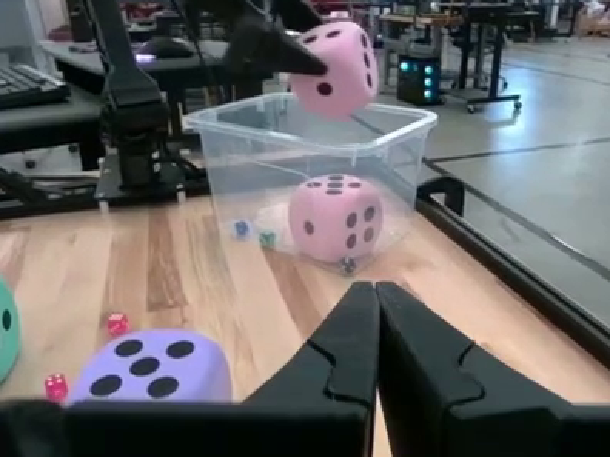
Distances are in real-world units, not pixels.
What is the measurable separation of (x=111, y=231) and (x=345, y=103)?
1.135 feet

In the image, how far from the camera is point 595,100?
490.3 cm

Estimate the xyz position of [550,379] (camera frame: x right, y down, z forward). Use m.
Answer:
(0.196, 0.121, 0.392)

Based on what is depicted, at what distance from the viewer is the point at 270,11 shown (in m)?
0.511

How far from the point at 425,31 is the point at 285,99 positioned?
472.0cm

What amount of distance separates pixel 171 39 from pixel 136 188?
1.908 ft

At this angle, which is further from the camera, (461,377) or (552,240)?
(552,240)

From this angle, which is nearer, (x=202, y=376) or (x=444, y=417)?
(x=444, y=417)

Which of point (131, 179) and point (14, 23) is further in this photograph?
point (14, 23)

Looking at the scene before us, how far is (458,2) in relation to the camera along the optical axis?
14.803 ft

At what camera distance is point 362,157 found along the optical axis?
0.471 m

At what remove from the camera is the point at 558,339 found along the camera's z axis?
1.421 feet

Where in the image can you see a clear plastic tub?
[236, 163]

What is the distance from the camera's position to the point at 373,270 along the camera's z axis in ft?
1.808

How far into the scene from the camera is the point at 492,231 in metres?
2.474

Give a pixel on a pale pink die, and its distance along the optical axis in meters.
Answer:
(336,66), 0.513 meters

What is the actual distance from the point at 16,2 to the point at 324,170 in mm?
3679

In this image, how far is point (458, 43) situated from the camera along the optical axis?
482.5 centimetres

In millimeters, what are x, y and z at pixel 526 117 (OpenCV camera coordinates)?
(2017, -1010, 4429)
